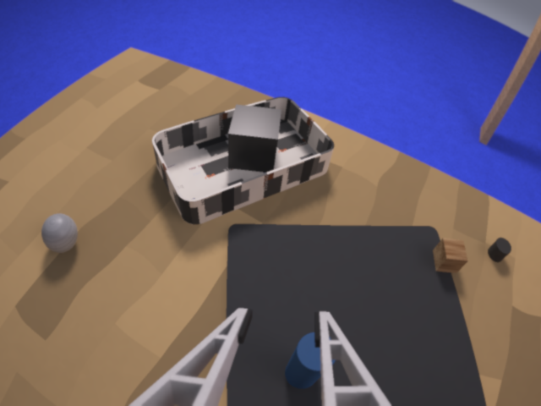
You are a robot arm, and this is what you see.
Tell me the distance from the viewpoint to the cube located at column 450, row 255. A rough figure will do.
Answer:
~13 in
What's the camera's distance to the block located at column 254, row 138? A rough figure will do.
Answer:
~15 in
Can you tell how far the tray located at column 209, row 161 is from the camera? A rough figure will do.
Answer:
~17 in
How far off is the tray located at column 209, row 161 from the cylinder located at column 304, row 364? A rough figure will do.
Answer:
~11 in
